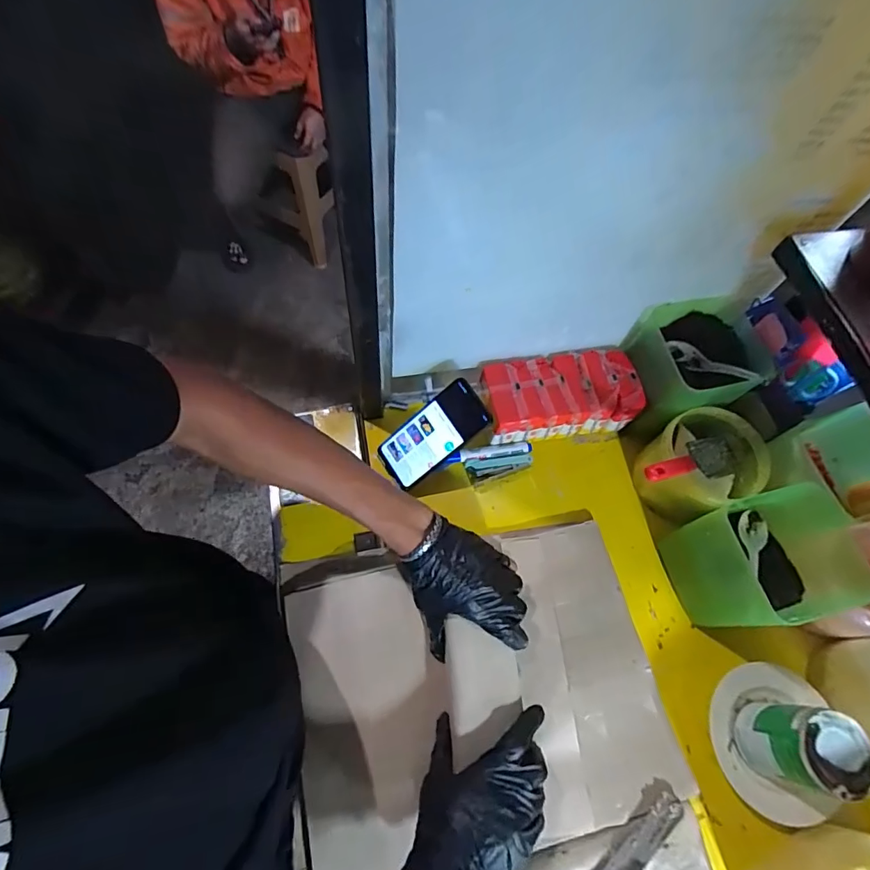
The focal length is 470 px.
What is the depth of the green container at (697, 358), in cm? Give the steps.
Opposite edges: (628, 426), (773, 364)
Actual span across the view ≈ 21.0 cm
Apparent span = √((773 − 628)² + (426 − 364)²) = 158 px
Depth = focal length × actual span ÷ apparent span = 470 × 21.0 ÷ 158 = 62.5 cm
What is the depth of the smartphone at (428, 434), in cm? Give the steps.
Opposite edges: (387, 472), (478, 395)
Actual span across the view ≈ 15.1 cm
Apparent span = √((478 − 387)² + (472 − 395)²) = 119 px
Depth = focal length × actual span ÷ apparent span = 470 × 15.1 ÷ 119 = 59.6 cm
